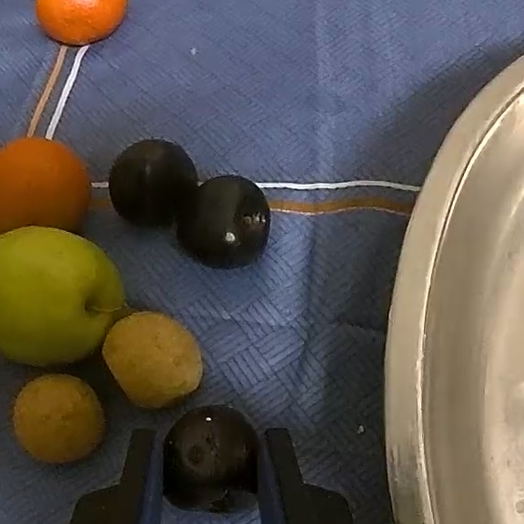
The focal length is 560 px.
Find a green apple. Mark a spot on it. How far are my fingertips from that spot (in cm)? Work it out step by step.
Where the fingertips would meet: at (207, 455), depth: about 12.9 cm
Green apple: at (41, 295), depth: about 13.7 cm
Forward = object depth - fingertip depth = 13.7 - 12.9 = 0.8 cm
Right of the fingertips: about -4.2 cm
Down from the fingertips: about -3.8 cm
Distance = sqrt(forward^2 + right^2 + down^2) = sqrt(0.8^2 + (-4.2)^2 + (-3.8)^2) = 5.7 cm
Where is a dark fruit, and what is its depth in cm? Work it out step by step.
Position in the image: (152, 176)
Edge pixels: (126, 221), (173, 143)
Apparent size = sqrt((173 - 126)^2 + (221 - 143)^2) = 91 px
Physical size: about 2.7 cm
Depth = focal length * physical size / apparent size = 560 * 2.7 / 91 = 16.6 cm
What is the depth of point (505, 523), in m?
0.116
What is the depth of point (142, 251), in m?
0.170
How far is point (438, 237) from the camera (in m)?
0.117
